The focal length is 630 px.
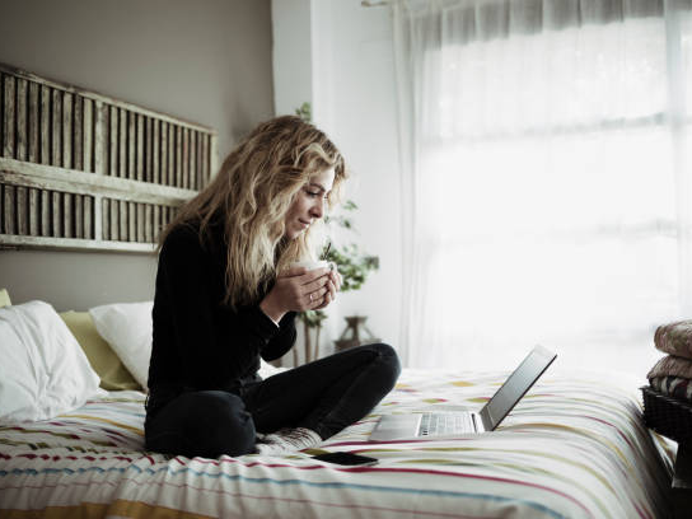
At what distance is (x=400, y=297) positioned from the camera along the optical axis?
4.10 metres

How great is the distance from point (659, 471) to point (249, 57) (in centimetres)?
309

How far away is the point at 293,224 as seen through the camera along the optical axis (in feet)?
5.43

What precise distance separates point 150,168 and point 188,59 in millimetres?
730

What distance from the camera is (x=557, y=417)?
1339 mm

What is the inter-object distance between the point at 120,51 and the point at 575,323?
274 cm

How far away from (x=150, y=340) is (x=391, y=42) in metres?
2.81

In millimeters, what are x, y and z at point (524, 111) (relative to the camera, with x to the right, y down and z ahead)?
(1044, -867, 3682)

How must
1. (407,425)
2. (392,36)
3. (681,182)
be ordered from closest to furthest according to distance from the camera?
(407,425), (681,182), (392,36)

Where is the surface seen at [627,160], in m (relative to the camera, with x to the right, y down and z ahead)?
(1.56, -0.54, 3.49)

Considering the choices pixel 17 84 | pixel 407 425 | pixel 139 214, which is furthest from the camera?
pixel 139 214

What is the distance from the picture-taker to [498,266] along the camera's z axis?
3.71m

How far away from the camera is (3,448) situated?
49.2 inches

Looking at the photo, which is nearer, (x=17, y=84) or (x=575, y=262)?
(x=17, y=84)

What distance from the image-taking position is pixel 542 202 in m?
3.64

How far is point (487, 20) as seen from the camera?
12.3ft

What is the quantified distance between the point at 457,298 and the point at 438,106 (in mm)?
1178

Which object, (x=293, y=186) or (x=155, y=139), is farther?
(x=155, y=139)

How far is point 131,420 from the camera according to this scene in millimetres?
1581

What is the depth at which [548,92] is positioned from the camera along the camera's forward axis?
3.62 metres

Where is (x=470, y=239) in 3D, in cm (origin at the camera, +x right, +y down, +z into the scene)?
(75, -12, 378)

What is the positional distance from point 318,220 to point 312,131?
27 cm

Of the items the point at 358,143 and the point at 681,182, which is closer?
the point at 681,182
